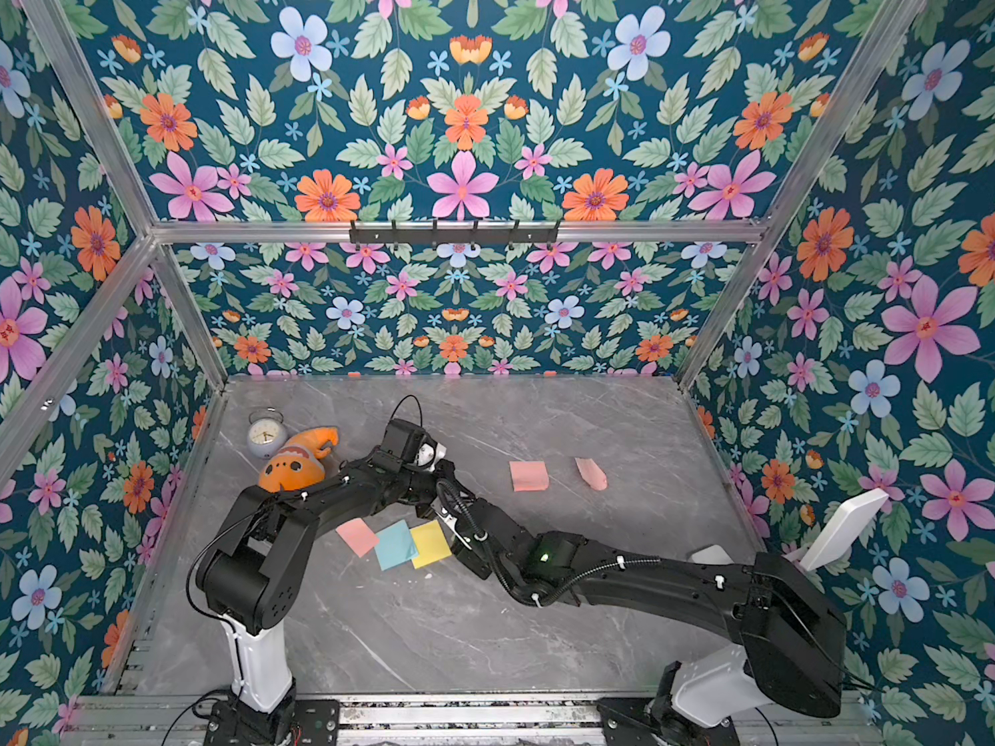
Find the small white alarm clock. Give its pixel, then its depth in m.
(268, 435), 1.065 m
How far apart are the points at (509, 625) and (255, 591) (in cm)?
51.7
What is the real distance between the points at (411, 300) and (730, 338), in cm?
72.5
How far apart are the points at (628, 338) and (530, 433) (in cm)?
33.7
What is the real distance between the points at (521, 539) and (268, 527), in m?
0.315
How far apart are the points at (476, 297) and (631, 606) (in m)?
0.746
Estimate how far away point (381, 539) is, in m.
0.954
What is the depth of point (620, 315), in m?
1.128
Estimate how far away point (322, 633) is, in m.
0.849
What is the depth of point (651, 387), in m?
1.211
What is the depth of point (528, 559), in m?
0.635
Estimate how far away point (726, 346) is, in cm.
111.5
